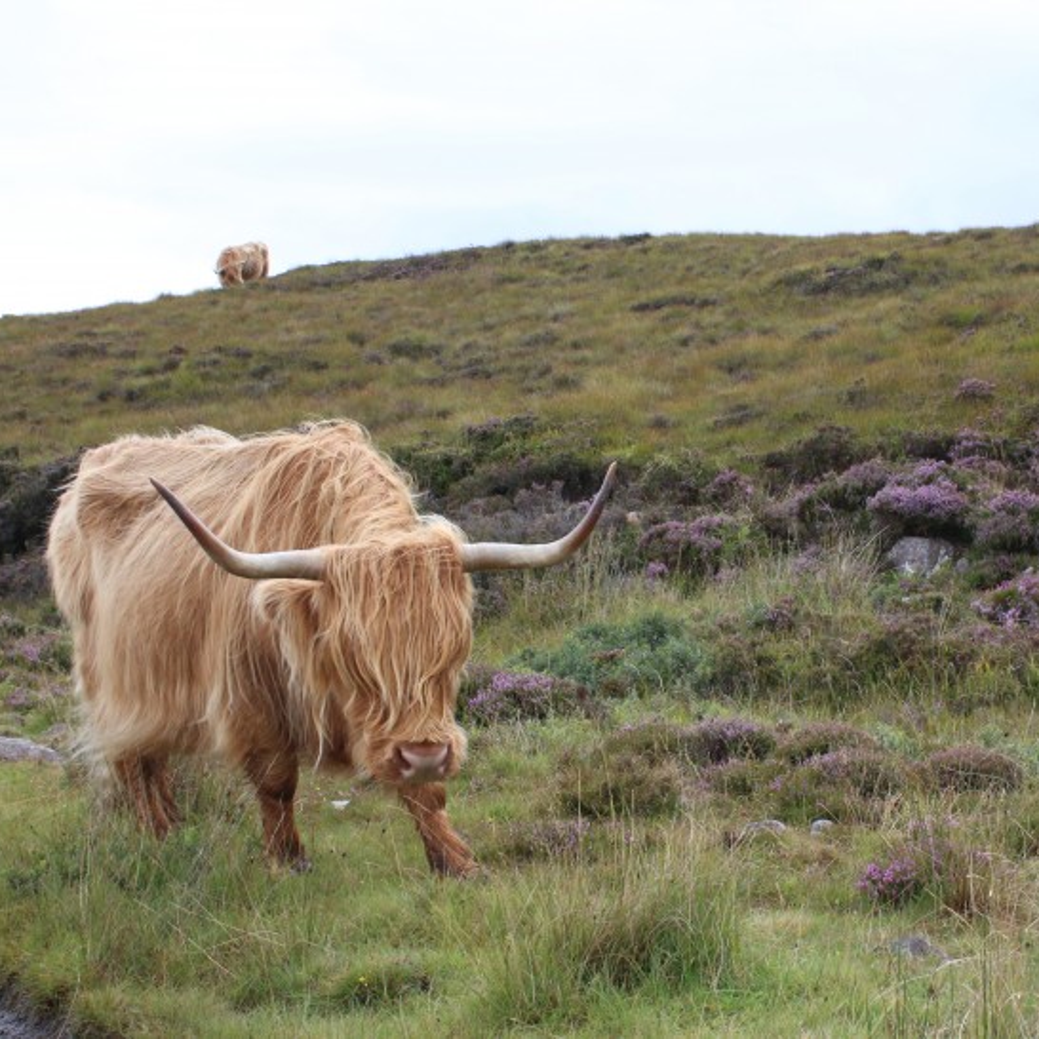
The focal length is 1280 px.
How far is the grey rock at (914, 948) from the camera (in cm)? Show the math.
Opposite edges: (890, 947), (943, 951)
True size ≈ 17.4 cm
Size in the image = sqrt((943 - 890)^2 + (951 - 947)^2) = 53 px
Depth = focal length * true size / size in the image = 1280 * 17.4 / 53 = 420.2 cm
